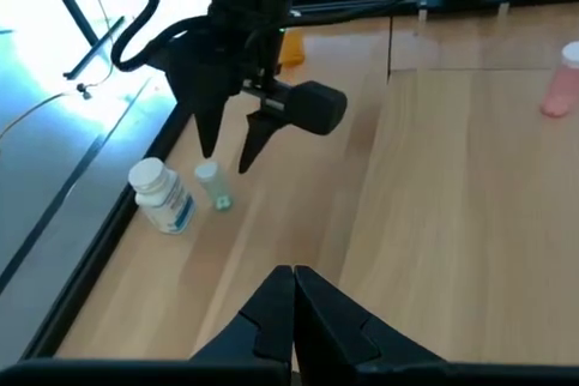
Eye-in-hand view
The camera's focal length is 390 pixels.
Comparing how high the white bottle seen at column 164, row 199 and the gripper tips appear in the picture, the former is higher.
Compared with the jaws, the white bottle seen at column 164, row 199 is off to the left.
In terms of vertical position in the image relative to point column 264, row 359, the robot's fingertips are further up.
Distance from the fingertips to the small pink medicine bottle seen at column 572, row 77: 36.9 centimetres.
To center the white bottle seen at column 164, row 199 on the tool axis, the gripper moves 10.9 centimetres to the left and 6.5 centimetres down.
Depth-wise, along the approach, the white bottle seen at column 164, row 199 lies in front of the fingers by 29.6 centimetres.
